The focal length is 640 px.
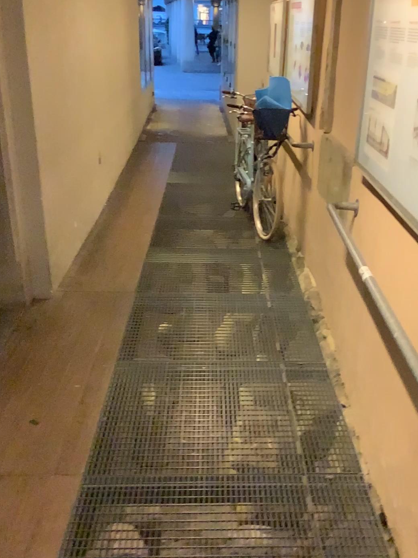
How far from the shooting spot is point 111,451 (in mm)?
2826

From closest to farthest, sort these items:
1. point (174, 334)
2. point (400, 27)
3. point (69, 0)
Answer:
1. point (400, 27)
2. point (174, 334)
3. point (69, 0)

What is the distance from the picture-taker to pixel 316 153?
15.8 ft

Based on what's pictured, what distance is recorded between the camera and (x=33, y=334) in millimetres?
3867

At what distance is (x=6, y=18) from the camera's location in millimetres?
3684

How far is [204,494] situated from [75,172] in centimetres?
312

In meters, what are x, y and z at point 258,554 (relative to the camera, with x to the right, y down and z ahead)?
(0.18, 1.02, 2.30)

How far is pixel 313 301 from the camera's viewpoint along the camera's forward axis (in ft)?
14.5

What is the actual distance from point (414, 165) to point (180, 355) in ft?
6.08

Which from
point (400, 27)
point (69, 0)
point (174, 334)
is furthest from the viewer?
point (69, 0)

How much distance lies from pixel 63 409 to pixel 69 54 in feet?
9.12

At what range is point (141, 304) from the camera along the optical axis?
4.33 meters

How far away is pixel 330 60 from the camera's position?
4.63 metres

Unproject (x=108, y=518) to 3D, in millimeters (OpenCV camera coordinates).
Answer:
(-390, 929, 2456)

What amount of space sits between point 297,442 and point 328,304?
1.32 m

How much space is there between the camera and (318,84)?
491cm

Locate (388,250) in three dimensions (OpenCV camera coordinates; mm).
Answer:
(764, -122, 2690)

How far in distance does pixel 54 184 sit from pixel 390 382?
9.41 ft

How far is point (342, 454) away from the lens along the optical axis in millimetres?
2842

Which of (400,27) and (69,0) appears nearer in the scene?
(400,27)

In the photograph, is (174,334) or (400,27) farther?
(174,334)

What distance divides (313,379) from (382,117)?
144 cm
